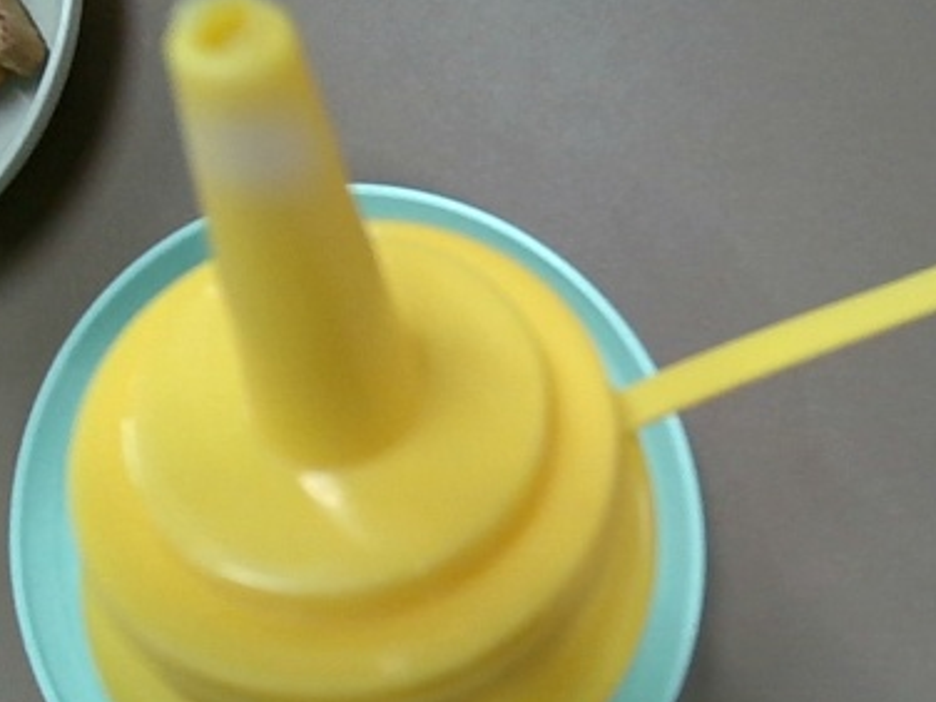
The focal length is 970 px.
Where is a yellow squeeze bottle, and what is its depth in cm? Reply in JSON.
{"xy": [359, 491], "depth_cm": 6.5}
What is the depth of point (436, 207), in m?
0.262
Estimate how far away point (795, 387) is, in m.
0.271
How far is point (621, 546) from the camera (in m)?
0.079
